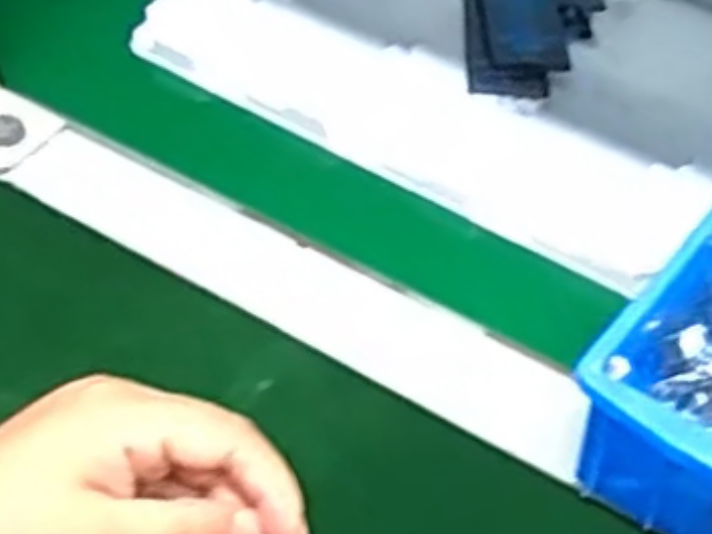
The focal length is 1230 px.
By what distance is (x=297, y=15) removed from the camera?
61.6 cm

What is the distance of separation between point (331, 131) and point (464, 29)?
3.60 inches

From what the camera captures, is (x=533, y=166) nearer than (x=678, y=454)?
No

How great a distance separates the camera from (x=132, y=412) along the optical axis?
1.190 ft

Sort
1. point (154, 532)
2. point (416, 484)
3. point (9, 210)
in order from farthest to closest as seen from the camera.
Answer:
point (9, 210) > point (416, 484) > point (154, 532)

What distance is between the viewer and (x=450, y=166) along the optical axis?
0.541 m

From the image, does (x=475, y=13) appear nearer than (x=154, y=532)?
No

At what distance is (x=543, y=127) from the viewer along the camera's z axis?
0.559 metres

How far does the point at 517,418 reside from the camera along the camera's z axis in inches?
18.94

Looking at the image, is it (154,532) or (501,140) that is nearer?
(154,532)

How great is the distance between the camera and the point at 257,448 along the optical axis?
0.370m

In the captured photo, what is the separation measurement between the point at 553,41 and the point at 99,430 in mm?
315

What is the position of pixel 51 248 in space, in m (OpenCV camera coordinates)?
(-0.119, -0.007, 0.496)

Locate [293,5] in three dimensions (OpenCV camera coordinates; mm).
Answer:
(-30, -129, 621)

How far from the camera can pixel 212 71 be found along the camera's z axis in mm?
587

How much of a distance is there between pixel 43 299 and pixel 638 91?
0.927ft

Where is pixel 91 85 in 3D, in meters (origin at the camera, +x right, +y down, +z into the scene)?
(-0.124, -0.085, 0.604)

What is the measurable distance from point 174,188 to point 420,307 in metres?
0.122

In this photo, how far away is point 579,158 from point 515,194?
0.121 ft

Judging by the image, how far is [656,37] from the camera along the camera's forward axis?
1.985ft

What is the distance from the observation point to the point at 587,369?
15.07 inches

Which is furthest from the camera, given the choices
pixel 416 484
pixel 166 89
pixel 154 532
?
pixel 166 89

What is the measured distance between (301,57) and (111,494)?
29.2 centimetres
